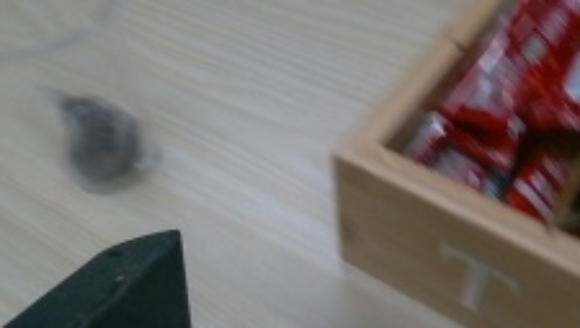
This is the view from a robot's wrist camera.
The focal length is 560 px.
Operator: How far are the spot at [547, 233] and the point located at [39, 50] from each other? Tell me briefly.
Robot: Best guess: 192mm.
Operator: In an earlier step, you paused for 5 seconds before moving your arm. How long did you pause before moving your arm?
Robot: 5 seconds
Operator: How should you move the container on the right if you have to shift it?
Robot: Grip it firmly by its sides and keep it level so nothing inside spills out.
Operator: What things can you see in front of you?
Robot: I can see a wooden box holding shiny red wrapped items, a small blurry dark grey object, and part of a dark gripper on a pale tabletop.
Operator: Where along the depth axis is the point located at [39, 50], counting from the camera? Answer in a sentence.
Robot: I'd estimate 227mm.
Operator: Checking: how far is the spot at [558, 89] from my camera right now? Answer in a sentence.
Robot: It's about 219mm away.
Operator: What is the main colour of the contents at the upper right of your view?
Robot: Mostly red
